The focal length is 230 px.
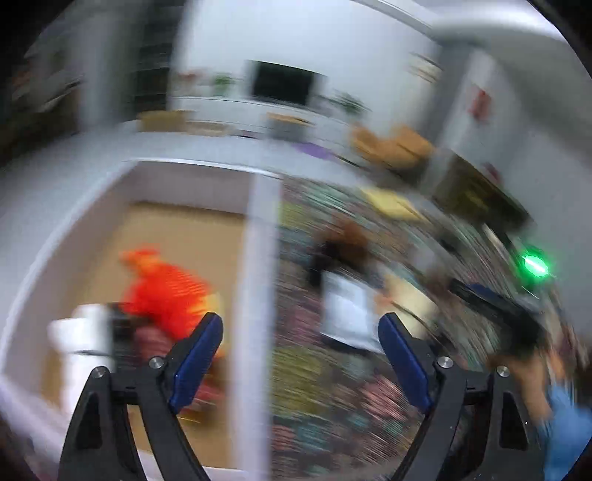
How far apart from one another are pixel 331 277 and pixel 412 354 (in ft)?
1.066

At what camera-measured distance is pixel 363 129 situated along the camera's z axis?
7.119 feet

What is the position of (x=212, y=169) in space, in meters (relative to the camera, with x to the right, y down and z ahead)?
(-0.168, -0.165, 0.401)

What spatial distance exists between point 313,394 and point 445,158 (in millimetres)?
2999

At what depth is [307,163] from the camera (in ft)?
7.424

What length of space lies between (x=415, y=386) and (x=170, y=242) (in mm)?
383

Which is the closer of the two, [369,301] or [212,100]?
[369,301]

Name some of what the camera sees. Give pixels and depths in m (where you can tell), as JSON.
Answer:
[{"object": "blue sleeve", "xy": [565, 426]}, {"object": "orange-red plush", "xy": [167, 292]}, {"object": "white bin", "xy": [255, 259], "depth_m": 0.243}, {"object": "patterned rug", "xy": [315, 387], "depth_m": 0.255}, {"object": "dark screen", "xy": [283, 83], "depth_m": 2.292}, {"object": "green light", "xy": [535, 264]}]

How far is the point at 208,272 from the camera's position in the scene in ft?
1.059

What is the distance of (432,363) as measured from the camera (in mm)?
71

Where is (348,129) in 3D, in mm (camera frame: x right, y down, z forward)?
(654, -1665, 2666)

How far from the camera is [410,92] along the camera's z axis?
216.5cm

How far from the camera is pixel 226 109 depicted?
237.8 centimetres

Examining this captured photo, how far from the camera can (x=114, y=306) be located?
0.711 ft

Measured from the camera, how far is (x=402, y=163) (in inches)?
80.49

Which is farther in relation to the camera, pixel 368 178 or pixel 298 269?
pixel 368 178

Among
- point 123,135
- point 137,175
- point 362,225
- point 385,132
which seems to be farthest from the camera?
point 385,132

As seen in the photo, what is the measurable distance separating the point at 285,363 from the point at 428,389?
23.9 cm
